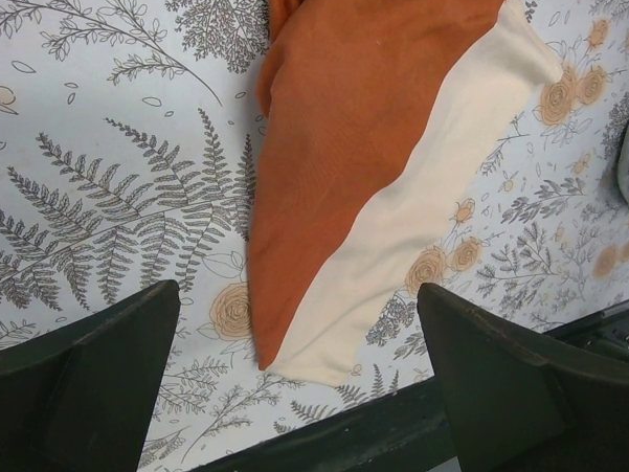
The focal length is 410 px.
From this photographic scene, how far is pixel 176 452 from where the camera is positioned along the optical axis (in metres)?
0.26

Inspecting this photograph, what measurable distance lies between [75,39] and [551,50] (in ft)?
0.97

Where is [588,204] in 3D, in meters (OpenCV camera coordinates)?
(0.260, -0.030, 0.394)

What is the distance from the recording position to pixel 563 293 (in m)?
0.43

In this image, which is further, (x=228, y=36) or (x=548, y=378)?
(x=228, y=36)

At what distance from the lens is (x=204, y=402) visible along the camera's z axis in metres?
0.26

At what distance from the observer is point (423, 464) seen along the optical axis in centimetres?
40.8

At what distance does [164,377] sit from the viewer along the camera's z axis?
24.2 cm

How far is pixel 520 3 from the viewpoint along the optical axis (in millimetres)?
275

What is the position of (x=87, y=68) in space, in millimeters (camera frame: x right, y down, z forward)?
(-99, -73, 176)

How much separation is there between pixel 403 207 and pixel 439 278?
82mm

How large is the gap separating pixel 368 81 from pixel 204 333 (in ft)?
0.56

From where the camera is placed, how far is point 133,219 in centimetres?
20.5

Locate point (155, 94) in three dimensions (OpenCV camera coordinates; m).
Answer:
(-0.075, -0.067, 0.192)

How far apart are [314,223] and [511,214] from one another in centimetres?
18.9

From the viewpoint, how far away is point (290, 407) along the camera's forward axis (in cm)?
29.8

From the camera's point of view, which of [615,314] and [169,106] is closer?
[169,106]

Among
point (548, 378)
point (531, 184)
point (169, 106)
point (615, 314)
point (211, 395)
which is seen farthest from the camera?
point (615, 314)

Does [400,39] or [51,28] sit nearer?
[51,28]

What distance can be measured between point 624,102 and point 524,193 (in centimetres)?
13.0

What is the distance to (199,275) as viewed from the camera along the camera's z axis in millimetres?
231

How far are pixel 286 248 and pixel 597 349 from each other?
1.342ft

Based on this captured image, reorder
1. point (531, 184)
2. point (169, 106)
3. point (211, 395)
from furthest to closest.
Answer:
point (531, 184), point (211, 395), point (169, 106)
